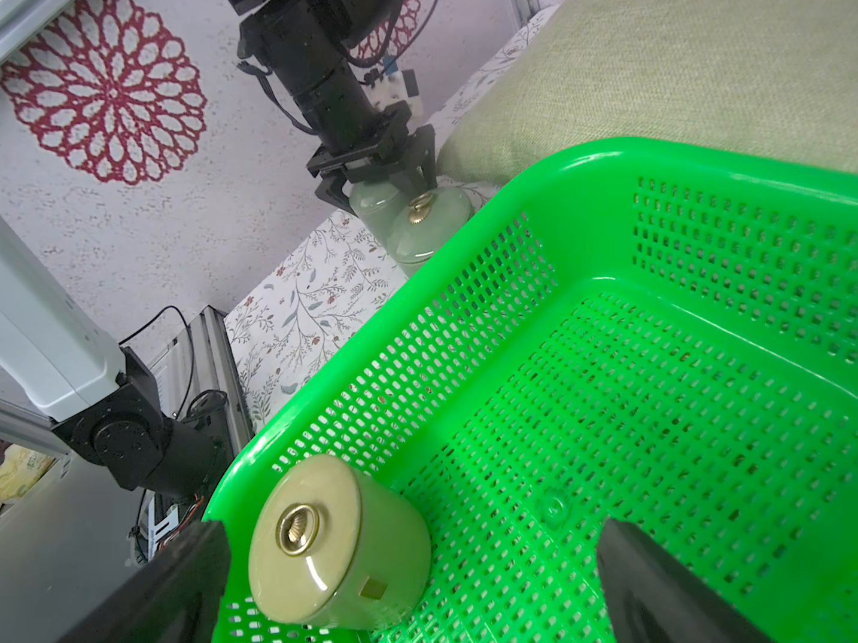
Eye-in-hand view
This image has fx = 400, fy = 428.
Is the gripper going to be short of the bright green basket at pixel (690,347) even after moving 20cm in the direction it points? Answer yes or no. no
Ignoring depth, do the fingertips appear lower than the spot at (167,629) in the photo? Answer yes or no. no
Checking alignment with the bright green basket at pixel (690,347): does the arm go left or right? right
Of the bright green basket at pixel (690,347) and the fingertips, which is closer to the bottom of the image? the fingertips
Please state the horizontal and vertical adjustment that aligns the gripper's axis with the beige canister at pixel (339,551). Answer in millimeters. 38mm left / 102mm down
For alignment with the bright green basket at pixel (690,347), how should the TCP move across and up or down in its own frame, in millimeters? 181mm right / 46mm down
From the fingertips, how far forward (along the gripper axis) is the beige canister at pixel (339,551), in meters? 0.070m
